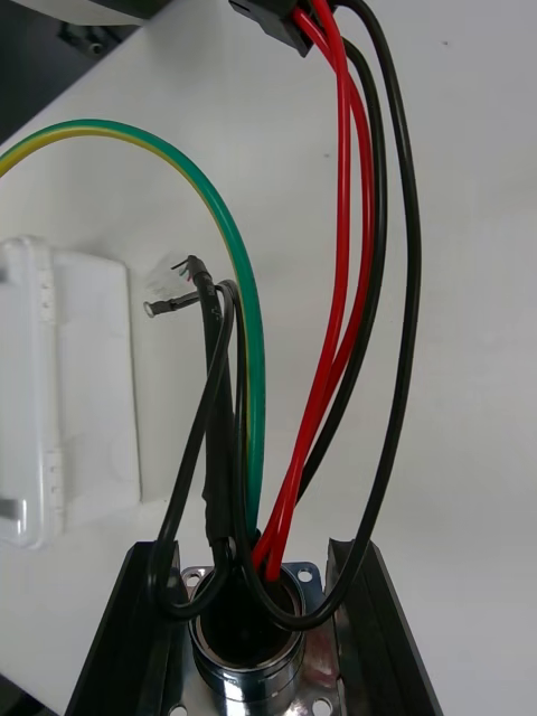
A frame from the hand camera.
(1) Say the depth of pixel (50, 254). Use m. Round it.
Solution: 0.36
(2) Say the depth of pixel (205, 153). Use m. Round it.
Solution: 0.38
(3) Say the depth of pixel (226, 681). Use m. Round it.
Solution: 0.08
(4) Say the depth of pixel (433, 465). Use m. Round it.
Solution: 0.26
